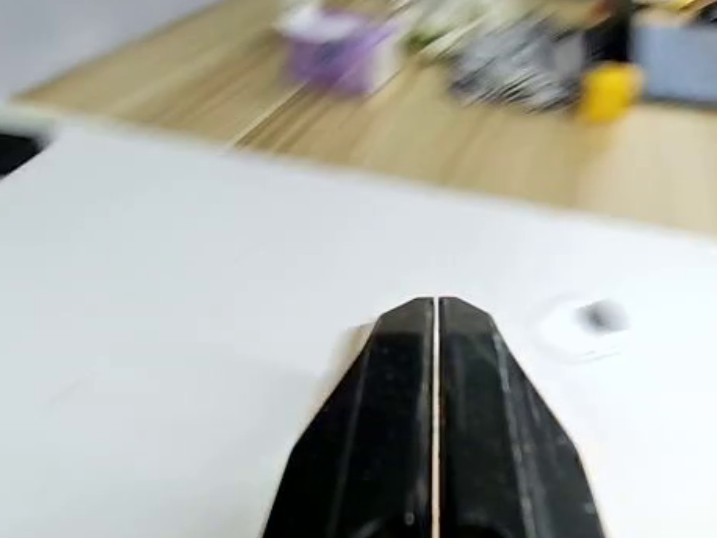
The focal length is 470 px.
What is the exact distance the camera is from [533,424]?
0.195 feet

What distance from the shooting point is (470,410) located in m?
0.061

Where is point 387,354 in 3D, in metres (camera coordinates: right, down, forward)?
(0.004, 0.013, 0.071)

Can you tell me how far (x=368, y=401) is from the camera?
0.212ft

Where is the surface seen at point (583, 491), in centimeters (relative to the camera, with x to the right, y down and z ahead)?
(2.7, 2.7, 5.4)

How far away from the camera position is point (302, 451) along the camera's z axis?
0.205 ft

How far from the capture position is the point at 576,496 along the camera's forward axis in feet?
0.177

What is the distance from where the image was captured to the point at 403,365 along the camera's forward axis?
69 mm

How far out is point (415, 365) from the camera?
6.8cm

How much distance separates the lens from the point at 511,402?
0.061m

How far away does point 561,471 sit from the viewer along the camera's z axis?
0.056m
